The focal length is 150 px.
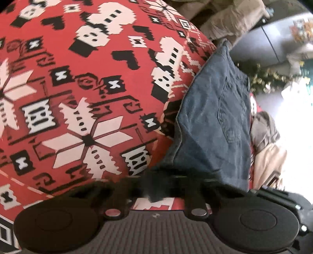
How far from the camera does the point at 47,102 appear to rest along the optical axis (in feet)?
0.40

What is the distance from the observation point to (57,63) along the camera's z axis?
0.416 ft

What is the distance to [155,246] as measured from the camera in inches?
1.60

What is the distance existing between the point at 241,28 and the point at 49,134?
102.8cm

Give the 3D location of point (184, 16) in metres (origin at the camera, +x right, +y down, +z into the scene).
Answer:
(0.208, -0.885, 0.786)

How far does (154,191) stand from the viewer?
9.7 cm

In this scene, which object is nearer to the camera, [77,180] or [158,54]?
[77,180]

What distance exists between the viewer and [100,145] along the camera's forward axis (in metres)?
0.16

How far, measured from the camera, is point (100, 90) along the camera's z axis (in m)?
0.16

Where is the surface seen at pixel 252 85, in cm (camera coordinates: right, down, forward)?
(101.1, -54.2, 122.5)

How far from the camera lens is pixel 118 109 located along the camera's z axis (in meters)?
0.17

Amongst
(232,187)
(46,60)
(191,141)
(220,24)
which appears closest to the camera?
(232,187)

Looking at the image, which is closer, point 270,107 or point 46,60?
point 46,60

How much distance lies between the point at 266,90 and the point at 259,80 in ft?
0.45

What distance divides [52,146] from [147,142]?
118 mm

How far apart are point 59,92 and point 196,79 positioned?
21.4 centimetres

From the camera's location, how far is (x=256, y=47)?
103.5 centimetres

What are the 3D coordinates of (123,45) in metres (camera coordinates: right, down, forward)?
(-0.048, -0.133, 0.179)

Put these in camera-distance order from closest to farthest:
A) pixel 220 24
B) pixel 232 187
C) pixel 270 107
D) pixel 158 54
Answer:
1. pixel 232 187
2. pixel 158 54
3. pixel 220 24
4. pixel 270 107

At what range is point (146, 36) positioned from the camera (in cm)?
20.3

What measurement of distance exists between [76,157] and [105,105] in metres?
0.07

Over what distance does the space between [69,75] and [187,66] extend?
0.689 ft

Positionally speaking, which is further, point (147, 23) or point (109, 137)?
point (147, 23)
